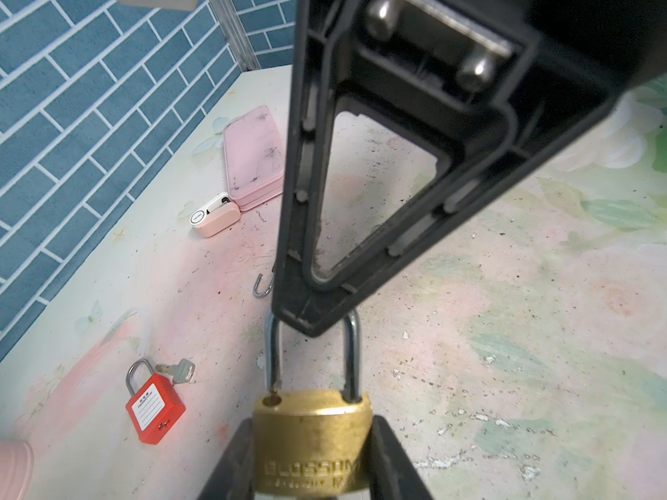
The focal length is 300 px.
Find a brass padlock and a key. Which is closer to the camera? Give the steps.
Brass padlock: pixel (309, 426), depth ≈ 8.5 cm
Key: pixel (180, 372), depth ≈ 32.0 cm
Depths: 8.5 < 32.0
Closer: brass padlock
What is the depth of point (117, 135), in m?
0.544
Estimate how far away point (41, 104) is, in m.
0.452
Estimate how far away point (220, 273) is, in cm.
37.8
